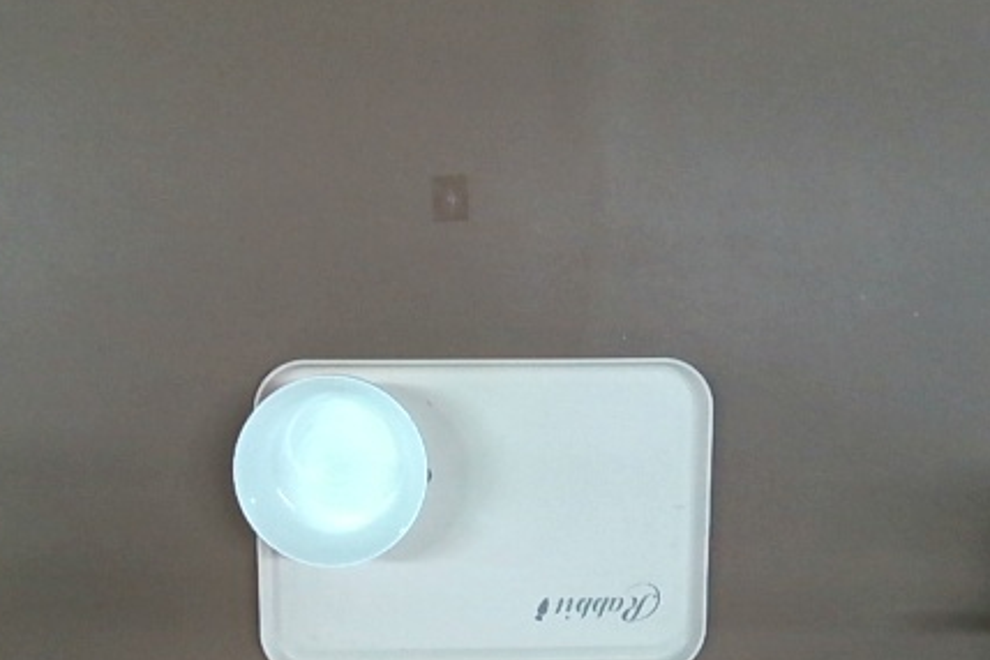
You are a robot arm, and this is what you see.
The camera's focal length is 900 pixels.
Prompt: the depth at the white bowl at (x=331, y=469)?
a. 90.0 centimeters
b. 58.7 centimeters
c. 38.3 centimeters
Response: b

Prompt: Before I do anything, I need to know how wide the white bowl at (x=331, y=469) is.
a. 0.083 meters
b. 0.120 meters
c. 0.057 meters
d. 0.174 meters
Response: b

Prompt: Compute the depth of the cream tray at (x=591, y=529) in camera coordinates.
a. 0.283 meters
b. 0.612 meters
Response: b

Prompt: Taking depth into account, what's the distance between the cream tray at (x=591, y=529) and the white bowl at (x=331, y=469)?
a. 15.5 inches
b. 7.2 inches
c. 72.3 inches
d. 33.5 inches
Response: b

